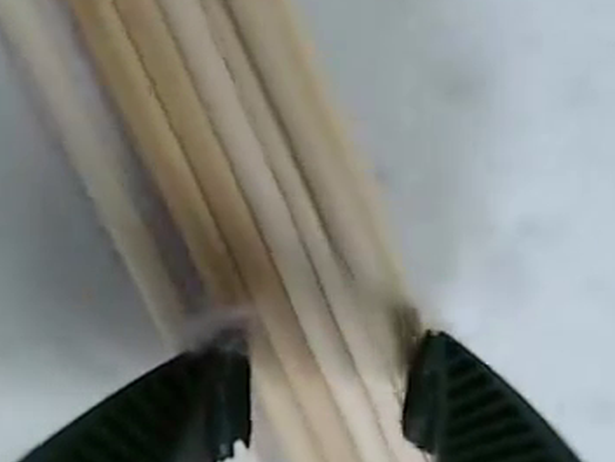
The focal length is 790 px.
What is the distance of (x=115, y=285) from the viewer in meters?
0.144

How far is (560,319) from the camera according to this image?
0.181 meters

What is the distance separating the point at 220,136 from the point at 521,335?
86mm

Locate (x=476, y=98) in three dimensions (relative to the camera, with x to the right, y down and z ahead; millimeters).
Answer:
(33, -26, 159)

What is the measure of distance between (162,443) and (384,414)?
6.2cm

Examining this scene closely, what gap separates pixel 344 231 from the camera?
0.143m

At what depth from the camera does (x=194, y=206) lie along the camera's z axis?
137 millimetres

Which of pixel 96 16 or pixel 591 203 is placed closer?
pixel 96 16

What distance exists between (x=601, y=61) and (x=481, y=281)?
5.1 cm

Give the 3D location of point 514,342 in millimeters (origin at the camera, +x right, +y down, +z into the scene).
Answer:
(45, 24, 178)

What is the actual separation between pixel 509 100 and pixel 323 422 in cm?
7.4

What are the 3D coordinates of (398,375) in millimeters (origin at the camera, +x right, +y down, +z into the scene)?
(17, 28, 154)

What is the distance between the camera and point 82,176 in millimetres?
137

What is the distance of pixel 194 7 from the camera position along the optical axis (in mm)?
131

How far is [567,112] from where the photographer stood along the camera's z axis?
0.546 ft

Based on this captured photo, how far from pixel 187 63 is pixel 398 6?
0.043 metres

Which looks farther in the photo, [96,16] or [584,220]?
[584,220]

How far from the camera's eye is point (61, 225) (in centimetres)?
13.8

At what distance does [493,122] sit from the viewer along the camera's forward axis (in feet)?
0.530

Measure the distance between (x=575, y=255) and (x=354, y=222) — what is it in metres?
0.061
